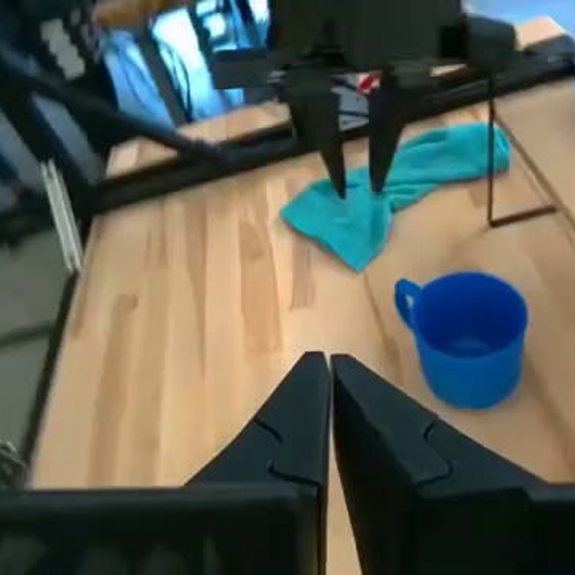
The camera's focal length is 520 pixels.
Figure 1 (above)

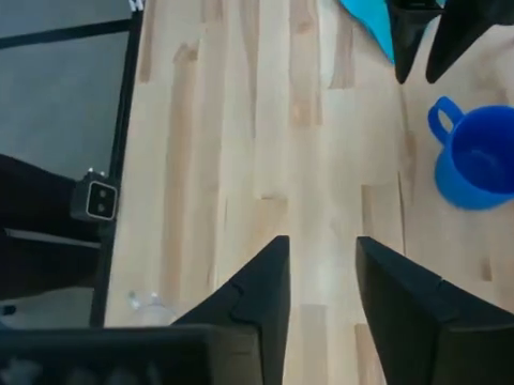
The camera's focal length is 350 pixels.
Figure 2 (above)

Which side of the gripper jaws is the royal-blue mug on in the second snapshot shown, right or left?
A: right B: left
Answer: A
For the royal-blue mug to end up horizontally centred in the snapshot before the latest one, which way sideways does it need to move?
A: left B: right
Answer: A
